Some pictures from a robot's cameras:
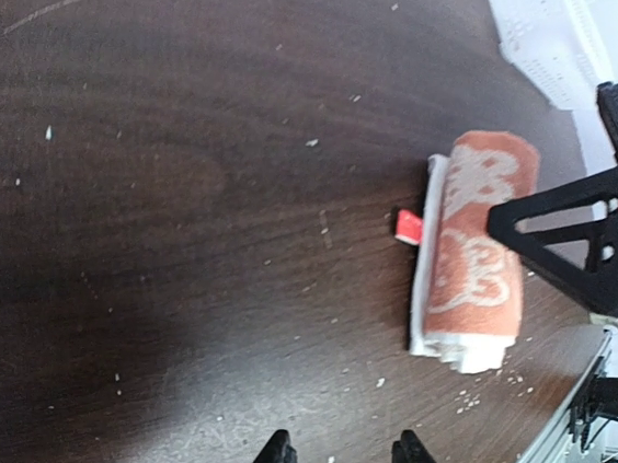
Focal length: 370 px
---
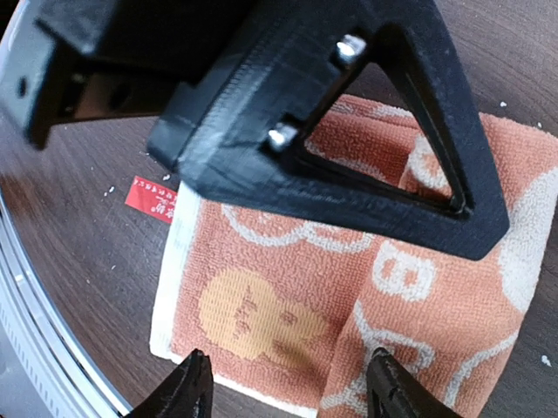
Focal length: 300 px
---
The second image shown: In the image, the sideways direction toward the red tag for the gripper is left.
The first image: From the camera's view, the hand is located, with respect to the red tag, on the left.
